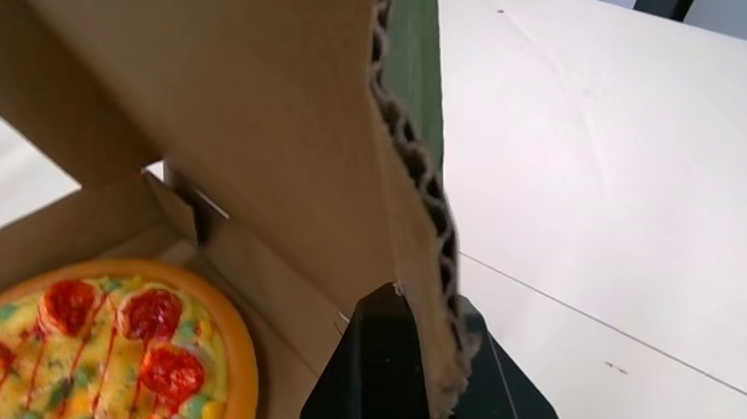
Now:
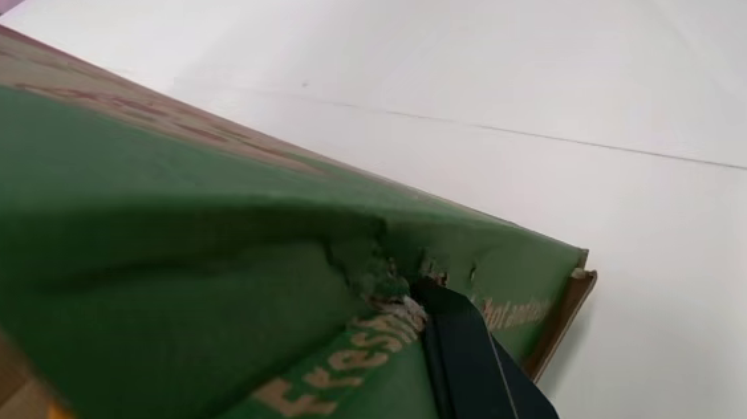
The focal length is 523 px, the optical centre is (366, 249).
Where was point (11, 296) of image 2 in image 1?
on the gripper
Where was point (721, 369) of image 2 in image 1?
out of view
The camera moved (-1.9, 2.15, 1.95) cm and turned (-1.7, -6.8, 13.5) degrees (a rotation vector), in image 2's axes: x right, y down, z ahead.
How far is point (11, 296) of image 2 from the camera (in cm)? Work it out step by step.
Match in image 1: it moves with the camera, so can't triangulate
Estimated depth ≈ 4.6 cm
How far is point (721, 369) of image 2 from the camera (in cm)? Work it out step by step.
Match in image 1: out of view, so can't triangulate
Estimated depth ≈ 22.1 cm
